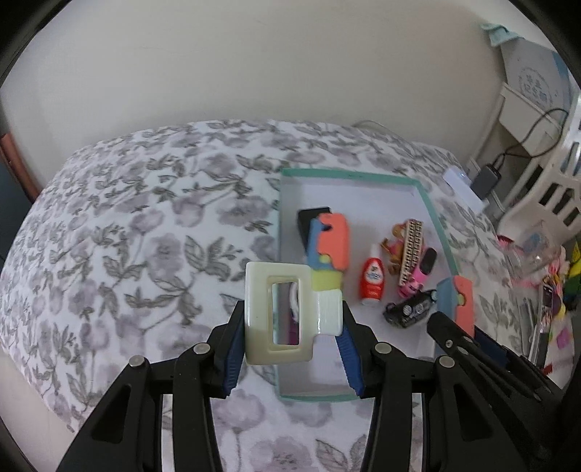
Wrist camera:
How much distance separates the camera from the spot at pixel x=436, y=130, in centimetres? -> 43.1 cm.
How much distance separates the camera from the spot at pixel x=268, y=402, in centimetres? -> 18.1 cm.
How much distance separates the camera from the spot at pixel x=298, y=257, in centimetres? -> 26.6 cm.
How much distance separates the camera from the spot at pixel x=154, y=276, in centimetres? -> 24.7 cm.
How much distance separates the camera from the spot at pixel x=473, y=220, in centimetres? -> 31.9 cm.
